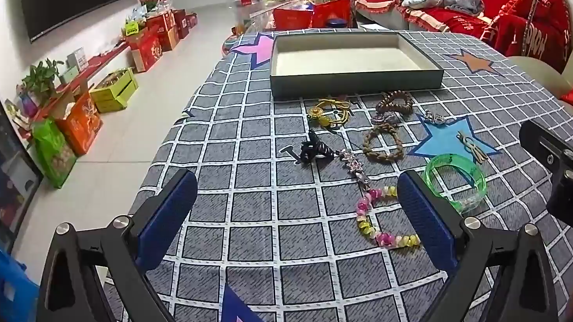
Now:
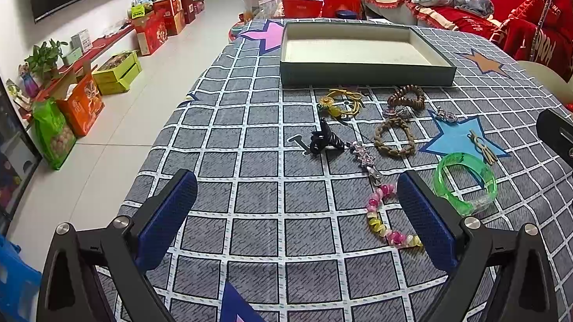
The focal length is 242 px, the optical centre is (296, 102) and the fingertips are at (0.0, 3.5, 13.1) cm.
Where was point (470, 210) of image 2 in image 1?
[460, 209]
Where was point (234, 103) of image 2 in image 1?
[228, 118]
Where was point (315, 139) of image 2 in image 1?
[305, 149]
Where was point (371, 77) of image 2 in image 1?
[359, 85]
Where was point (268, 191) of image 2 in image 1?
[262, 200]
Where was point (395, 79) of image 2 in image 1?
[383, 85]
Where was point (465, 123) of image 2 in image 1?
[454, 124]
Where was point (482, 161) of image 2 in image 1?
[472, 161]
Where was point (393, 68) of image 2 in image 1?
[381, 75]
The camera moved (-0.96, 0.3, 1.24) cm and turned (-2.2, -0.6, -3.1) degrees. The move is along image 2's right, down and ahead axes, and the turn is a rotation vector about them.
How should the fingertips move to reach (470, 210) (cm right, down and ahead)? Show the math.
Same point in image 1: (460, 209)
Lens distortion: too large to triangulate
Depth by eye: about 15.7 cm
Right of the camera: about 15.4 cm
Down from the camera: about 9.6 cm
From the fingertips = (right, down, depth) - fingertips = (15.4, 9.6, 15.7) - (0.0, 3.5, 13.1) = (15.4, 6.1, 2.6) cm
If I closed now, would that point be between the fingertips? no
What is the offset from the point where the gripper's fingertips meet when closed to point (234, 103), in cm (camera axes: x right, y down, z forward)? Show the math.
Same point in image 1: (228, 118)
Lens distortion: small
Corrected for the turn = (228, 118) rotated by (2.2, 0.6, 3.1) degrees = (230, 105)
Shift in x = 230 - 234 = -4 px, too small to triangulate
Depth by eye: about 31.5 cm
Right of the camera: about -8.3 cm
Down from the camera: about 0.2 cm
From the fingertips = (right, down, depth) - fingertips = (-8.3, 0.2, 31.5) - (0.0, 3.5, 13.1) = (-8.3, -3.3, 18.4) cm
If I closed now, would that point be between the fingertips? no
